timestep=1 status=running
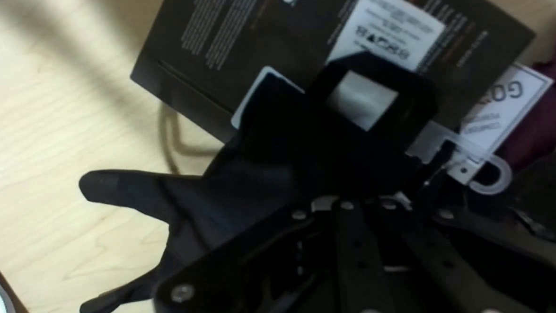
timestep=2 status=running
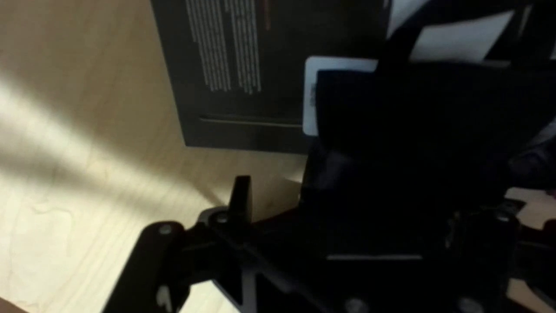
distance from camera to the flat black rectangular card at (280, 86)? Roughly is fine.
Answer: Roughly 15 centimetres
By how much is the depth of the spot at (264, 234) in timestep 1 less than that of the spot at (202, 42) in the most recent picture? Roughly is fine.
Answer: 3 centimetres
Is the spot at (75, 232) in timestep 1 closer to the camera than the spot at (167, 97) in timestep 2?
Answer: No
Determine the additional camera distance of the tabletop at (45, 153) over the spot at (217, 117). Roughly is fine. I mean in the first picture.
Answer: Roughly 4 centimetres
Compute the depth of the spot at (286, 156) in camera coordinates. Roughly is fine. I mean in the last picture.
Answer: Roughly 17 centimetres
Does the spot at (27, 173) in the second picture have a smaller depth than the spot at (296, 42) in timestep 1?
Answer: No
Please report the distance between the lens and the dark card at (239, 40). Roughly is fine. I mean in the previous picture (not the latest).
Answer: Roughly 17 centimetres
